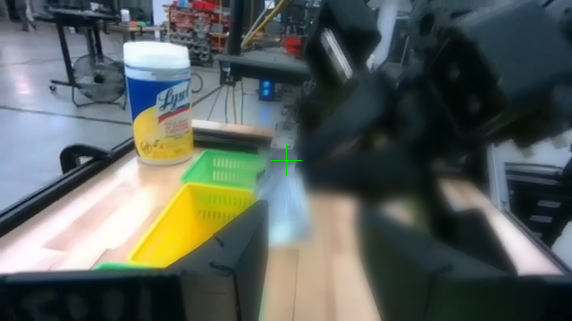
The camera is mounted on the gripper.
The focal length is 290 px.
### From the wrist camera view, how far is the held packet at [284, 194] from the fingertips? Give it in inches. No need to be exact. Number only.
1

